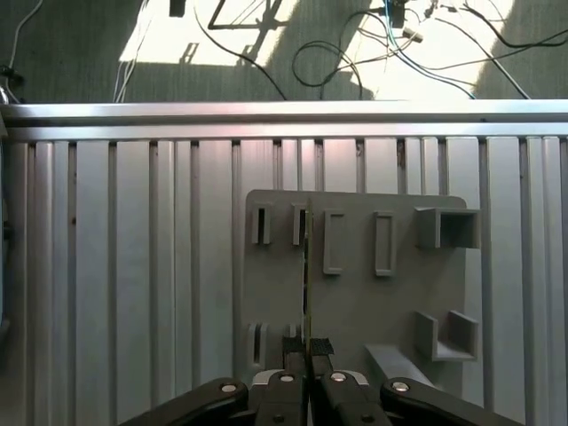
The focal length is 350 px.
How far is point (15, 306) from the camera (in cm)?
33.2
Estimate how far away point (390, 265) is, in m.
0.317
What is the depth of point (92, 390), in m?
0.331
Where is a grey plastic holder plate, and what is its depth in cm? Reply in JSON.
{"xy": [382, 281], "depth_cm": 32.7}
